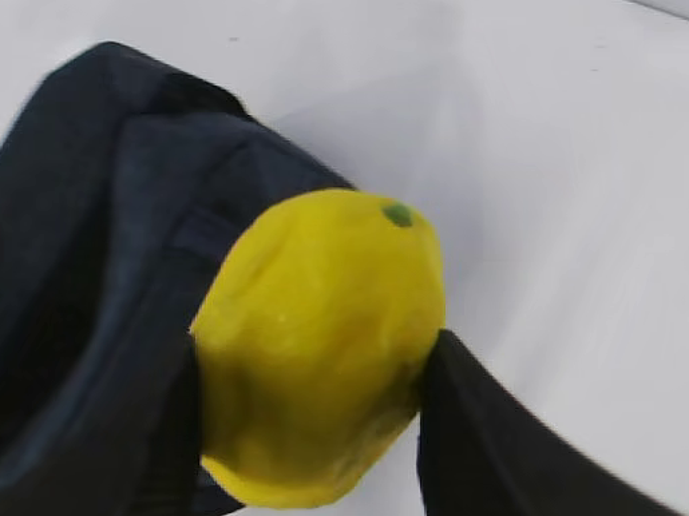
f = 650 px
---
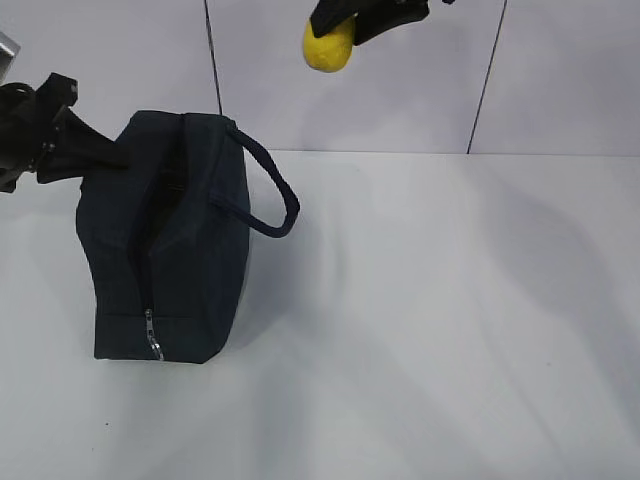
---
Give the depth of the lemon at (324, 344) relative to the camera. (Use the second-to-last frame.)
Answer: About 11.0 centimetres.
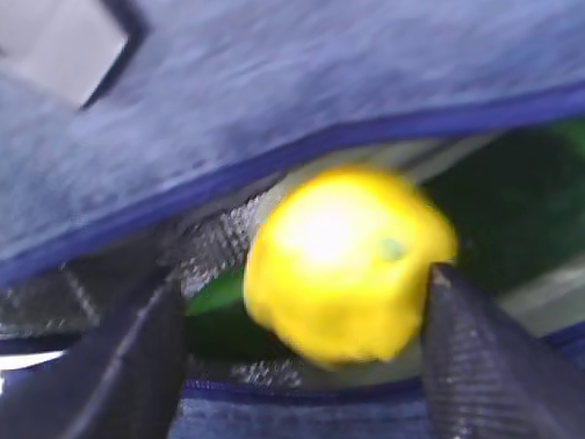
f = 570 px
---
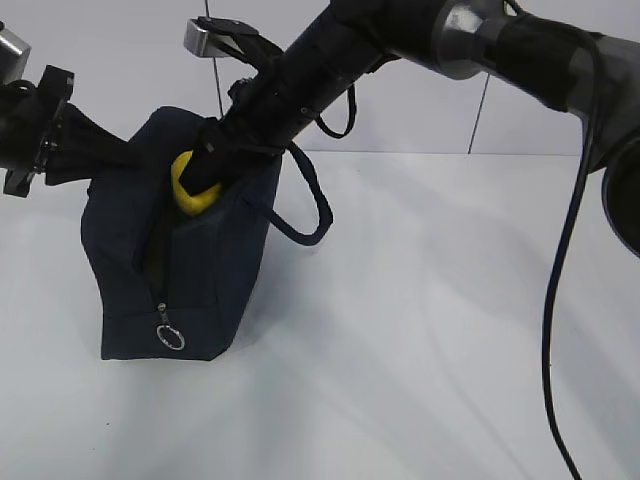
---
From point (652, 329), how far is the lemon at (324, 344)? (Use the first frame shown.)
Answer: That's roughly 30.8 centimetres.
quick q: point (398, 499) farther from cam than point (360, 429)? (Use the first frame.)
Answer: Yep.
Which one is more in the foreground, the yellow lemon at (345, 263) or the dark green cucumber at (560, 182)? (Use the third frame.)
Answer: That's the yellow lemon.
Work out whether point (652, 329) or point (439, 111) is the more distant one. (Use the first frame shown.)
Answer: Looks like point (439, 111).
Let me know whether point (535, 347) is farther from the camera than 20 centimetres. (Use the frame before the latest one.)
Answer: Nope.
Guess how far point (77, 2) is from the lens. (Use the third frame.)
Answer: Around 17.0 centimetres.
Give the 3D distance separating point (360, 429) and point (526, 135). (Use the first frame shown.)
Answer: Roughly 32.8 centimetres.
